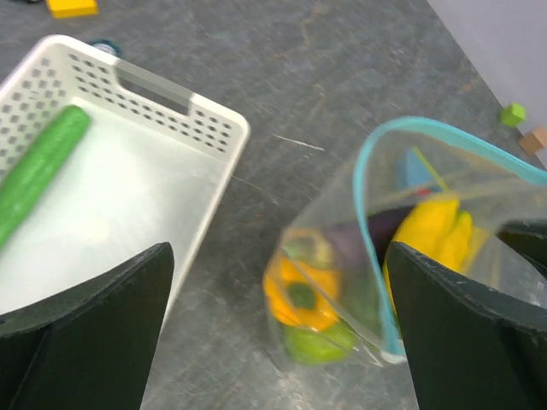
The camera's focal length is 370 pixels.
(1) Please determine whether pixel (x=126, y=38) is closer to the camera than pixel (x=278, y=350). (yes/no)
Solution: No.
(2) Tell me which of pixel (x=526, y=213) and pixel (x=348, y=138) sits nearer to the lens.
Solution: Pixel (x=526, y=213).
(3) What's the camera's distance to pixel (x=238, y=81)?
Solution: 19.1 inches.
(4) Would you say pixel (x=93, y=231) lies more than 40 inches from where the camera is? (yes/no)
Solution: No.
